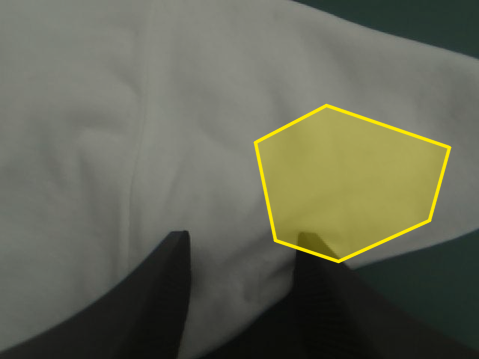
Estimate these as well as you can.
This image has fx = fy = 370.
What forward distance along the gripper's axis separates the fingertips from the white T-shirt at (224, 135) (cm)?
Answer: 2.7 centimetres
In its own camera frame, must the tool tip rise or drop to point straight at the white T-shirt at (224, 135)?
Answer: Up
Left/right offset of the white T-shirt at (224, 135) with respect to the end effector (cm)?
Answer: Left 0.6 centimetres
